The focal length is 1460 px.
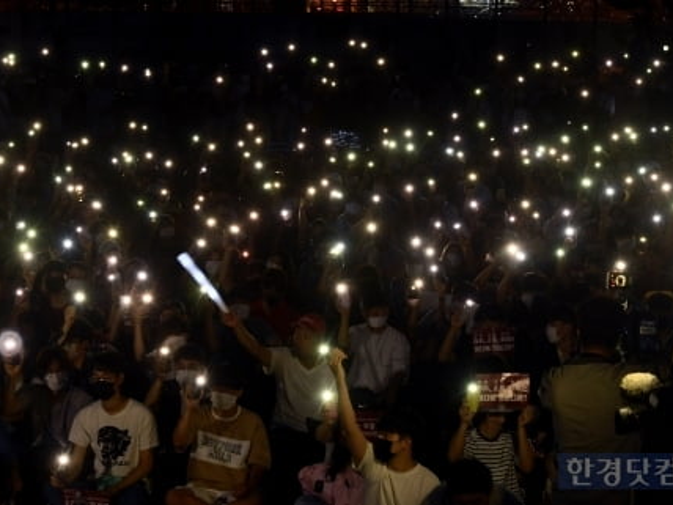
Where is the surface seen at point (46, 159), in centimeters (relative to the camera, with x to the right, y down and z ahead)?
(-379, -121, 1891)

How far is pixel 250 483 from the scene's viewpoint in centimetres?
846

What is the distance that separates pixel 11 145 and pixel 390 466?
13.3 m

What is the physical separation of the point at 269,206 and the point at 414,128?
6.85 metres

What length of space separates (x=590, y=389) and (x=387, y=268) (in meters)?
6.72

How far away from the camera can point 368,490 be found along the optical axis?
7406 millimetres

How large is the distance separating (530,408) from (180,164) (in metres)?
14.1

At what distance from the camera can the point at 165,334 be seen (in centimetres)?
1028

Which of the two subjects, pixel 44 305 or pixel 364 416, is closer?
pixel 364 416

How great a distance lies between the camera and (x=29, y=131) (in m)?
20.9

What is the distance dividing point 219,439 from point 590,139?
14.3 meters

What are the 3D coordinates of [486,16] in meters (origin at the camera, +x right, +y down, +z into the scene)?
(3.22, -5.06, 31.45)

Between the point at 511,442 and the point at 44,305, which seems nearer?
the point at 511,442

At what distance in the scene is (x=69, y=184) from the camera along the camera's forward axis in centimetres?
1734

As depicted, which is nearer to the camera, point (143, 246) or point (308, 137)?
point (143, 246)

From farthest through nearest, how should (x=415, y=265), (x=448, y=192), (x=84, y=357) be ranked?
(x=448, y=192), (x=415, y=265), (x=84, y=357)

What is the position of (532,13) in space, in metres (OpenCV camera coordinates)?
(4.23, -5.17, 31.77)

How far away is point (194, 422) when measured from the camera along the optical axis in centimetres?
851

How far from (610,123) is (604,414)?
1642cm

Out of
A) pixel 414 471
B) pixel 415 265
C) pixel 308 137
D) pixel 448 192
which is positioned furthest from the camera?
pixel 308 137

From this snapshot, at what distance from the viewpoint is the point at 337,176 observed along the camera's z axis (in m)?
18.2

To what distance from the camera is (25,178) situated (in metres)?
17.8

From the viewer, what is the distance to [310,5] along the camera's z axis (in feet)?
105
